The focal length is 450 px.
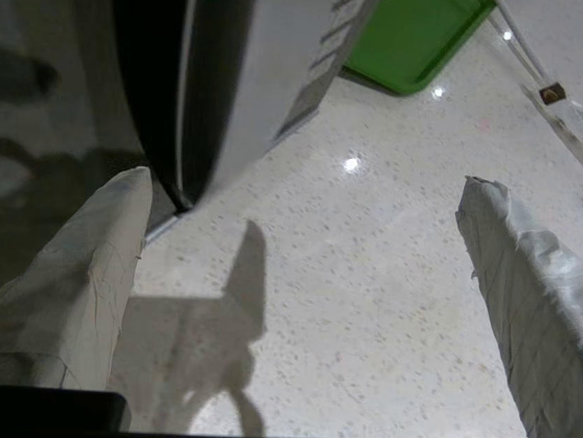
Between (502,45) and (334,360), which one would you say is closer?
(334,360)

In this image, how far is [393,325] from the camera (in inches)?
11.99

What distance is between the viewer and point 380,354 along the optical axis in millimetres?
294

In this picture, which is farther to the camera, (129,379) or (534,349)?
(129,379)

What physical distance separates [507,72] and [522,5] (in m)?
0.10

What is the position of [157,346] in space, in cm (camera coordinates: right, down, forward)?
(-7.8, 7.4, 25.6)

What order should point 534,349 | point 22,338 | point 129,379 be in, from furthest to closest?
point 129,379, point 534,349, point 22,338

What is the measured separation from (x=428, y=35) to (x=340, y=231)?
0.761 ft

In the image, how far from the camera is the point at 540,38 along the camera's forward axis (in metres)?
0.47

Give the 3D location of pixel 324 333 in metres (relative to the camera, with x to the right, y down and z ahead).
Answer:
(0.020, 0.072, 0.288)

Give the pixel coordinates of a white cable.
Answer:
(514, 27)

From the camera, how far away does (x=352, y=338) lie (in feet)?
0.96

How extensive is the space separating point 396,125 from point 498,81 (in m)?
0.13

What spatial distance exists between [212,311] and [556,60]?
16.93 inches

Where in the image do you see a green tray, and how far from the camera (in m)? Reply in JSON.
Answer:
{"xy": [423, 21], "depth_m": 0.433}

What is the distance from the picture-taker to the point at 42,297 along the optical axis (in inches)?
3.02

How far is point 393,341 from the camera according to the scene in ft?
0.98

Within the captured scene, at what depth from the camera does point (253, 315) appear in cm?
27.9

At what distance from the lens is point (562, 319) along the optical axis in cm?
8.6
